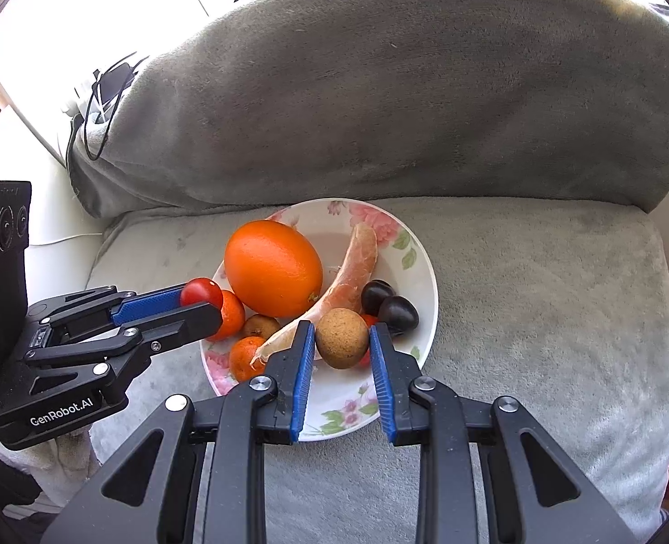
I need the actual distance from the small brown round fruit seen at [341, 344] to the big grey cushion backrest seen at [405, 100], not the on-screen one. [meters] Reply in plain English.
The big grey cushion backrest seen at [405, 100] lies at a distance from the small brown round fruit seen at [341, 344] of about 0.151 m.
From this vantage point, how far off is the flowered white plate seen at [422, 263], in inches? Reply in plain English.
Along the camera's viewing axis, the flowered white plate seen at [422, 263] is 6.7 in out.
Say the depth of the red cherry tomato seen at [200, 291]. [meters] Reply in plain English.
The range from the camera to the red cherry tomato seen at [200, 291] is 0.139 m.
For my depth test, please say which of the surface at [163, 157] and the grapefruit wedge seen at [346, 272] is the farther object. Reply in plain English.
Of the surface at [163, 157] and the grapefruit wedge seen at [346, 272], the one sitting further away is the surface at [163, 157].
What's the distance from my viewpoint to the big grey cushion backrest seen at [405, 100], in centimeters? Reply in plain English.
The distance between the lens and the big grey cushion backrest seen at [405, 100] is 15.1 cm.
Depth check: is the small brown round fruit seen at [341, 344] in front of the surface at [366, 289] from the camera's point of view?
Yes.
